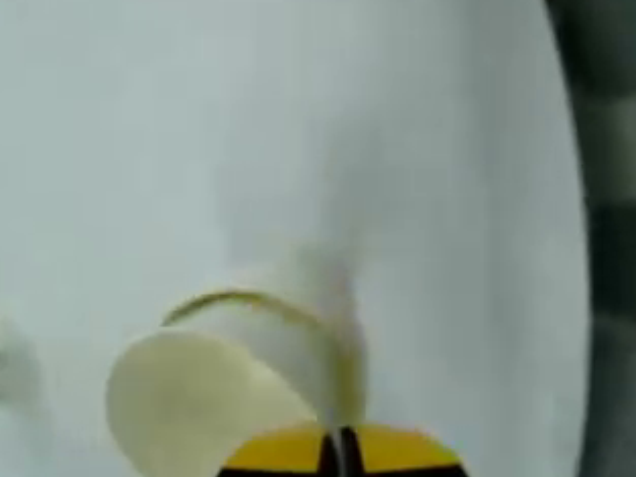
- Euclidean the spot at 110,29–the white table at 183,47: 52 mm
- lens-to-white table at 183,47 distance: 206 mm
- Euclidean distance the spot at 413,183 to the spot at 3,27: 292 mm
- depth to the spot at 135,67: 211 mm
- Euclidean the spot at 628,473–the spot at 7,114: 495 mm
